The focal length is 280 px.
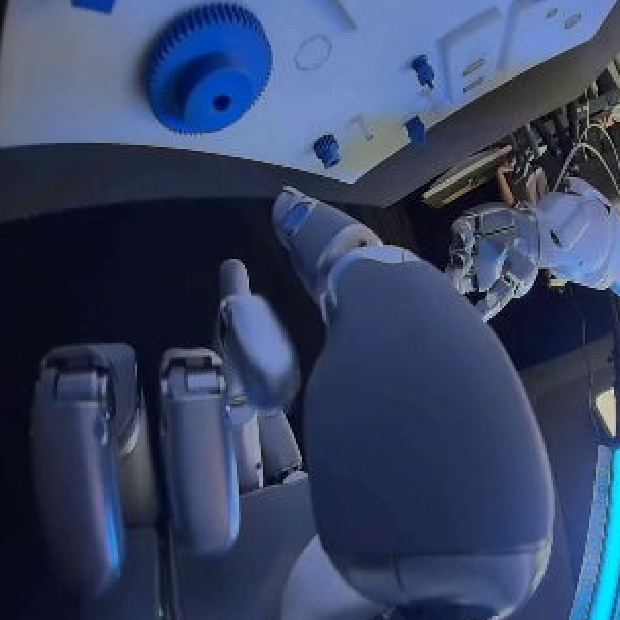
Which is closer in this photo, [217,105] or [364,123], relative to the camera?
[217,105]

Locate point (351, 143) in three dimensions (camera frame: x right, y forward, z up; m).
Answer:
(0.046, 0.280, 0.146)

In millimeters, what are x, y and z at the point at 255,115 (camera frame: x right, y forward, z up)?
(-37, 170, 108)

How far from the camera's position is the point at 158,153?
0.15 m

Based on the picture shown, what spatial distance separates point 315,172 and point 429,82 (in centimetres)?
15.2

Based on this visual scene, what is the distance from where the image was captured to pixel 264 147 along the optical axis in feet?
0.70

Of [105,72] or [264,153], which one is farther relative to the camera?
[264,153]

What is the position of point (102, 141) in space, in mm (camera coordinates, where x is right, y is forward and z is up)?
(-114, 116, 75)

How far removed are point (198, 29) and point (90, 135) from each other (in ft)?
0.25

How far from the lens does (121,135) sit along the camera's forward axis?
0.12m

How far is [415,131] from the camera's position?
27.8 centimetres

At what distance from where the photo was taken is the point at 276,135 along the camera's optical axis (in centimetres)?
20.4

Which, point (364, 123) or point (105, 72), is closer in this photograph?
point (105, 72)

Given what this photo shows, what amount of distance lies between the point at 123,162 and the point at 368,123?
216mm

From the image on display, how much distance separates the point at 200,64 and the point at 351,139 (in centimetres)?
20.9

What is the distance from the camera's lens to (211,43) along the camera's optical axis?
91 mm

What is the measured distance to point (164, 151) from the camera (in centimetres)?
15.6

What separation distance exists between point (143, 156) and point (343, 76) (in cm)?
14.3

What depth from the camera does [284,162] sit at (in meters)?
0.25

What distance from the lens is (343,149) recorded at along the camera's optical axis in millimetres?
286

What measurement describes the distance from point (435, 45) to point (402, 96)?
6.1cm
